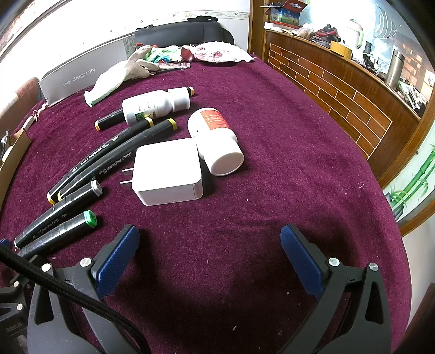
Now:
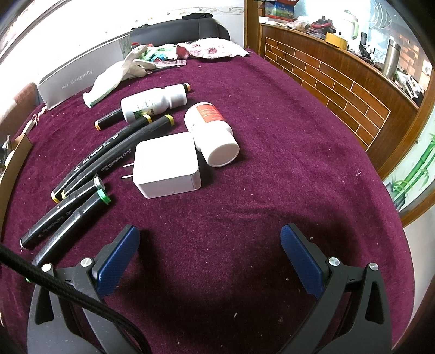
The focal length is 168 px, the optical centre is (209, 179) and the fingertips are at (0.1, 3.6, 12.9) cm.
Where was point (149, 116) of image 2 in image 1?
[151, 119]
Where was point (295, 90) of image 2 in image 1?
[299, 98]
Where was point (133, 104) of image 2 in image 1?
[135, 105]
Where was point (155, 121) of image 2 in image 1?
[157, 125]
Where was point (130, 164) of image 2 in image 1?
[130, 169]
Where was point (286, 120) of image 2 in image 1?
[290, 129]
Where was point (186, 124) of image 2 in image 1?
[189, 129]
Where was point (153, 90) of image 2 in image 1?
[156, 92]
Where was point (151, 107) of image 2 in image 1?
[153, 109]
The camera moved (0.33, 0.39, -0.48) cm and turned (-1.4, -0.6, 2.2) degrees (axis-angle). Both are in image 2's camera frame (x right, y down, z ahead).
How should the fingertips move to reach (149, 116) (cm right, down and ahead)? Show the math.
In image 1: (151, 119)
Lens distortion: too large to triangulate
Estimated depth ~ 17.1 cm
Right of the camera ~ -6.7 cm
Down from the camera ~ -7.0 cm
From the fingertips = (right, down, depth) - fingertips = (-6.7, -7.0, 17.1) - (0.1, 3.6, 12.9) = (-6.8, -10.6, 4.2) cm
Would the fingertips close on that exact spot? no
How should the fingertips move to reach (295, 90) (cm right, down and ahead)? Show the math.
In image 1: (299, 98)
Lens distortion: too large to triangulate
Estimated depth ~ 20.9 cm
Right of the camera ~ 13.3 cm
Down from the camera ~ -13.7 cm
From the fingertips = (right, down, depth) - fingertips = (13.3, -13.7, 20.9) - (0.1, 3.6, 12.9) = (13.2, -17.3, 8.0) cm
Would the fingertips close on that exact spot? no
